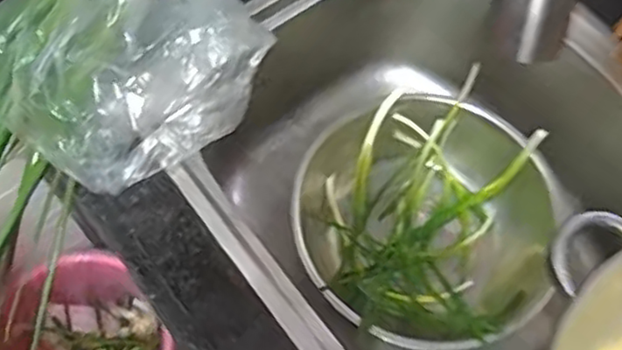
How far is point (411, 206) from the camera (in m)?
0.67
